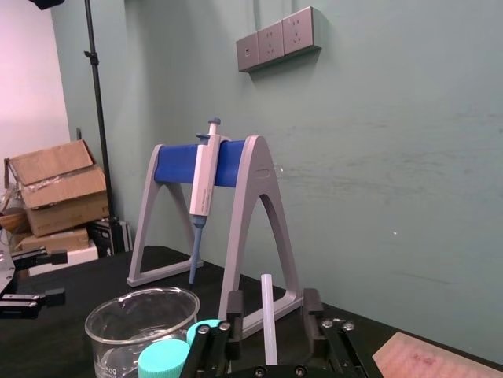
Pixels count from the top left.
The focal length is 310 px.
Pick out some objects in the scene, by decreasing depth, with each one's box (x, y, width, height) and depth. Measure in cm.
- cardboard box: [9, 140, 99, 97]; 164.5 cm
- cardboard box: [18, 228, 71, 26]; 164.4 cm
- black light stand: [84, 0, 40, 254]; 122.9 cm
- wall power socket: [236, 32, 23, 40]; 87.4 cm
- wall power socket: [257, 21, 28, 43]; 80.8 cm
- wall power socket: [282, 6, 39, 49]; 73.6 cm
- white pipette: [189, 118, 39, 169]; 45.0 cm
- blue gray pipette stand: [127, 135, 176, 202]; 41.1 cm
- pink suture skin pad: [373, 332, 130, 46]; 29.0 cm
- glass beaker: [85, 287, 115, 91]; 28.9 cm
- turquoise bottle cap: [138, 339, 52, 39]; 19.8 cm

